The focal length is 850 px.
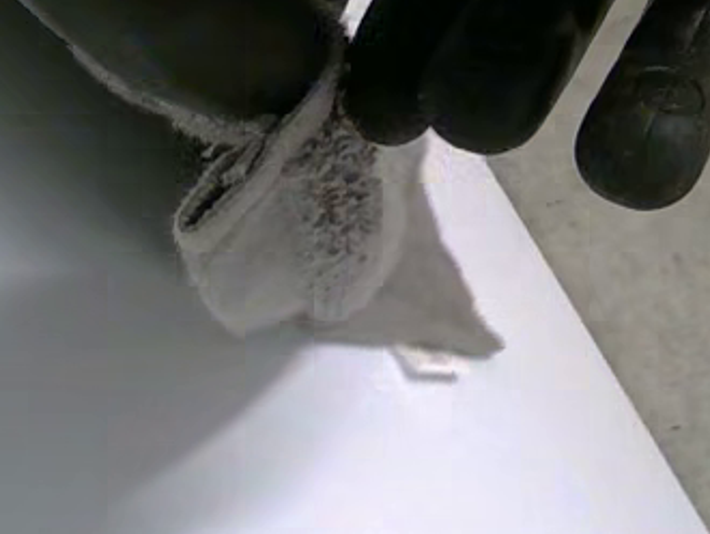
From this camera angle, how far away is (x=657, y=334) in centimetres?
62.2

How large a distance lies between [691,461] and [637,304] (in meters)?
0.120

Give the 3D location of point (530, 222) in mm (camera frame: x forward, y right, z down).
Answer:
(656, 136, -35)

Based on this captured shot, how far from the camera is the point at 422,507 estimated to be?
1.251ft

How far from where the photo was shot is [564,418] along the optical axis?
53.0 cm

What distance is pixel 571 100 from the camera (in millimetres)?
629

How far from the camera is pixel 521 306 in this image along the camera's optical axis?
0.568 meters

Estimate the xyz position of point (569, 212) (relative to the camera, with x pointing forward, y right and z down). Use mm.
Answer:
(642, 163, -42)

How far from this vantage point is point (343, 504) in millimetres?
346

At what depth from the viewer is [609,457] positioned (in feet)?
1.815

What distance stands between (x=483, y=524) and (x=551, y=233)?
29.7 cm

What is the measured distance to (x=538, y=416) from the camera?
505 millimetres

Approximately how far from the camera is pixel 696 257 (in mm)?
603

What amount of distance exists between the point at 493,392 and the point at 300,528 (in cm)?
18.6

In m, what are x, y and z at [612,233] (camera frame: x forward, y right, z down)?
(0.629, 0.192, -0.025)

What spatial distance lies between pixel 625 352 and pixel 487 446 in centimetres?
23.5
